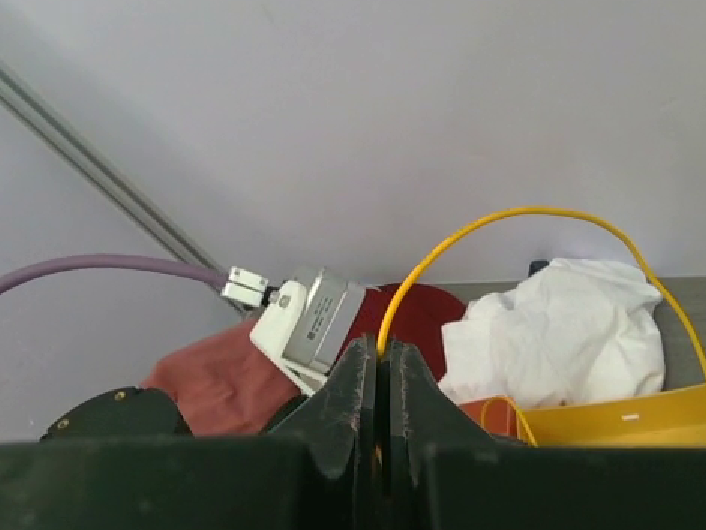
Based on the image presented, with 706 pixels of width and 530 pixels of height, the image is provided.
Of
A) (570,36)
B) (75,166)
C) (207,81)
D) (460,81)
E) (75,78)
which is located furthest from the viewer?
(75,166)

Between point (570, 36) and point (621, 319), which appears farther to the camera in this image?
point (621, 319)

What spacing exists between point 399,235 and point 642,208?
271 millimetres

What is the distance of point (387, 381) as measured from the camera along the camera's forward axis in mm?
114

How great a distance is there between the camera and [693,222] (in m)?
0.506

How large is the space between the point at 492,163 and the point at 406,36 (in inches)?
5.65

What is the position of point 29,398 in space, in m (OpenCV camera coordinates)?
(-0.390, 0.163, 0.729)

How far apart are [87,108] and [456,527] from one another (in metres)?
0.777

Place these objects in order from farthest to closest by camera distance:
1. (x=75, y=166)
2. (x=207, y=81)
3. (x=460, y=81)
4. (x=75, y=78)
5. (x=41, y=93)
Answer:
(x=75, y=166) > (x=41, y=93) > (x=75, y=78) > (x=207, y=81) > (x=460, y=81)

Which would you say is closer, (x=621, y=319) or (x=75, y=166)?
(x=621, y=319)

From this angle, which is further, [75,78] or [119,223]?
[119,223]

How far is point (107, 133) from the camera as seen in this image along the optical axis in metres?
0.743

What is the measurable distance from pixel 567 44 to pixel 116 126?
53.1 cm

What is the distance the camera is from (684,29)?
38.0 cm

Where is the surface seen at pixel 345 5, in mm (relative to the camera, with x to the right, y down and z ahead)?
(-5, -205, 470)

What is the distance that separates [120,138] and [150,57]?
0.167 meters

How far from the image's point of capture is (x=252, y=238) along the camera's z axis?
821 millimetres

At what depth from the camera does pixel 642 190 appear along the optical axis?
0.500 meters

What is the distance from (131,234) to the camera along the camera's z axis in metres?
0.839

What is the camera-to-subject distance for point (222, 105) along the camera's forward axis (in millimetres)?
622

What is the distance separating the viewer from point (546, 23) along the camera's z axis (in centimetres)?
41.6

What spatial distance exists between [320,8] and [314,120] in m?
0.126

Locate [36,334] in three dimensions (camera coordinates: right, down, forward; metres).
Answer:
(-0.385, 0.086, 0.740)
